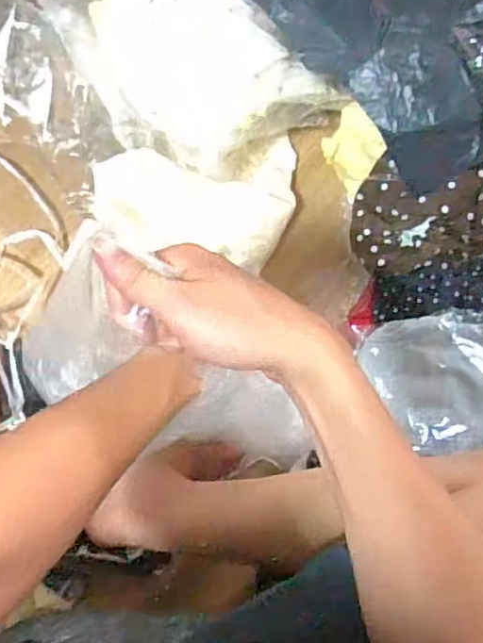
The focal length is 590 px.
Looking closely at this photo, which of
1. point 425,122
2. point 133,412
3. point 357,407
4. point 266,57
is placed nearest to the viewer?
point 357,407

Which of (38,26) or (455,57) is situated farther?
(38,26)

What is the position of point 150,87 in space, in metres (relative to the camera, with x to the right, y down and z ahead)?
(-0.100, -0.261, 0.694)

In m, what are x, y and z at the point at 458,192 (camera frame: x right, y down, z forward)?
(0.237, -0.139, 0.641)

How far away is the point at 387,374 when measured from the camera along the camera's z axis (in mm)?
608

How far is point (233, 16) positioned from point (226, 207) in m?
0.226

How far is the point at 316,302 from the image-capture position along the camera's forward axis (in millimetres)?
720

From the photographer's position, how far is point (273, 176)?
0.724m

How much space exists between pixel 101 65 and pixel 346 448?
1.827 ft

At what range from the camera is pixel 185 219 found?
25.86 inches

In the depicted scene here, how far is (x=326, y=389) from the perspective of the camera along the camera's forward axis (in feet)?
1.011

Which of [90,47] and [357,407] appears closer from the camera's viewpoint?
[357,407]

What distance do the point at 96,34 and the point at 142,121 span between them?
0.099m

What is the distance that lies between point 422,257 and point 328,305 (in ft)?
0.412

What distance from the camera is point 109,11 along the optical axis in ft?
2.260

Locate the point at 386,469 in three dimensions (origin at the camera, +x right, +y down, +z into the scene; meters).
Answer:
(0.077, 0.079, 0.305)

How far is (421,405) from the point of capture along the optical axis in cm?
58.5

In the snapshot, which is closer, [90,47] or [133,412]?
[133,412]

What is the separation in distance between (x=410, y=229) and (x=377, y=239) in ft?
0.131

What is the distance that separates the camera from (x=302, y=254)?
73.0 centimetres

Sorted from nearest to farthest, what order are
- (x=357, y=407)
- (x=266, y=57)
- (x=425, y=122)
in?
(x=357, y=407) < (x=425, y=122) < (x=266, y=57)

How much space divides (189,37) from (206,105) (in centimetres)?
7.6

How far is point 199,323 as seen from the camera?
0.310m
